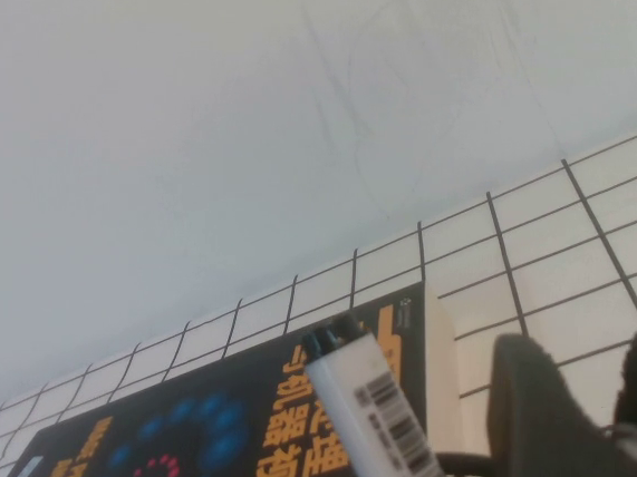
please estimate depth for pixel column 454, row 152 43.2 cm
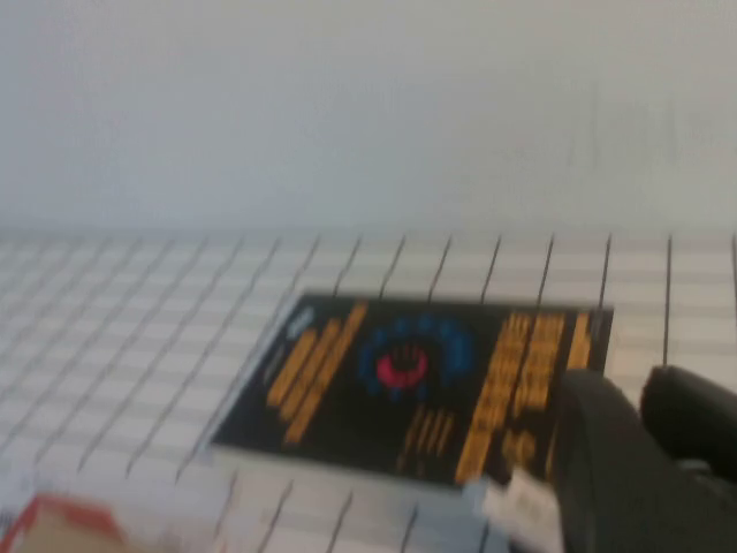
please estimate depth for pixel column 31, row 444 64.3 cm
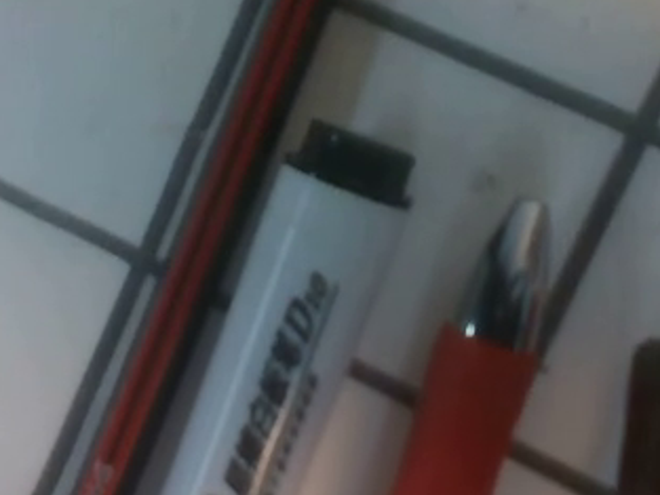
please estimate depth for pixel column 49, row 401 17.3 cm
